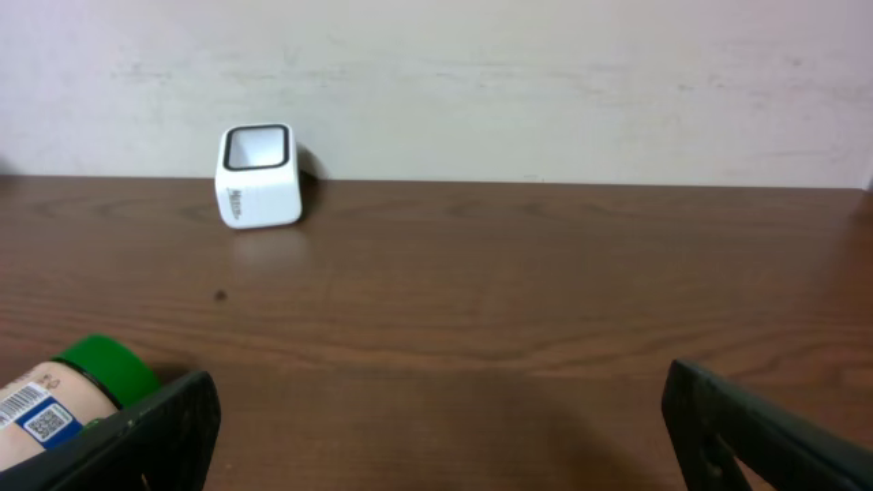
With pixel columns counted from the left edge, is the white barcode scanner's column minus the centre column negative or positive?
negative
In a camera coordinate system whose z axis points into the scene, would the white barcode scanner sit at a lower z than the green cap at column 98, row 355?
no
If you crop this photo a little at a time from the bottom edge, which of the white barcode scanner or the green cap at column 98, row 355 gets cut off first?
the green cap
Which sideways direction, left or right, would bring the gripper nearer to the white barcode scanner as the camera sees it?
left
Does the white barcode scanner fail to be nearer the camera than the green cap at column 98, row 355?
yes
